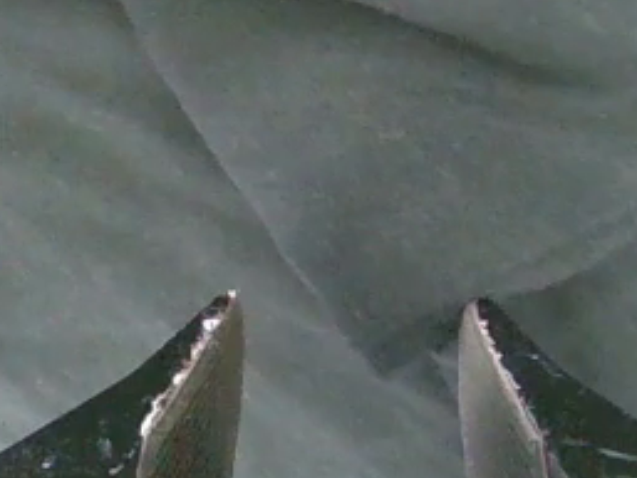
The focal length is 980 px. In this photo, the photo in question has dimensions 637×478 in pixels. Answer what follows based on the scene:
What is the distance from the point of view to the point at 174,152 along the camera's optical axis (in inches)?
7.56

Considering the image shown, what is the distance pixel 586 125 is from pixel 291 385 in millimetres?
92

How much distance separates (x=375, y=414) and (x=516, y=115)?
8.1 centimetres

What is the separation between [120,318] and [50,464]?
134 mm

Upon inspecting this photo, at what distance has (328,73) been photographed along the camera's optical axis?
162 millimetres

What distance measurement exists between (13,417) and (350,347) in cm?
10.0

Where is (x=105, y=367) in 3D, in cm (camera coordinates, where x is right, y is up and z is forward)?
(-5.0, -3.0, 23.0)

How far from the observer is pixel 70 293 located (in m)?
0.22

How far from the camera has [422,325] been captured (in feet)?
0.58

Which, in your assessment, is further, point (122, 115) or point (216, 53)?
point (122, 115)

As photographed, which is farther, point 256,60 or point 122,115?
point 122,115

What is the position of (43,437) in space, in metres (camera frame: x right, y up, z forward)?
(-0.027, -0.019, 0.097)

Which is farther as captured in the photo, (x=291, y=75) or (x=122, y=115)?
(x=122, y=115)

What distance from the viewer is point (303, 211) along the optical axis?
17.2 cm

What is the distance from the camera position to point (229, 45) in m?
0.17

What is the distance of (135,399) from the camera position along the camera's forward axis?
4.17 inches

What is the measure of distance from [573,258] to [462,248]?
1.9 centimetres

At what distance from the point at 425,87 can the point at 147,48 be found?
0.165 feet

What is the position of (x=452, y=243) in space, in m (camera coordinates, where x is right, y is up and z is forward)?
(0.023, -0.001, 0.165)

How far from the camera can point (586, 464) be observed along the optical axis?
0.285ft

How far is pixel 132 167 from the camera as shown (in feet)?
0.65
